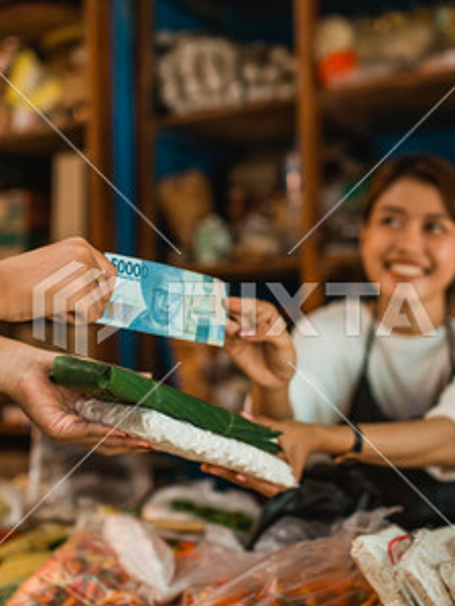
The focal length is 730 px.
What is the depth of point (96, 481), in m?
1.880
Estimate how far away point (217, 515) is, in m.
1.368
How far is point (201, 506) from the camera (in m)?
1.399
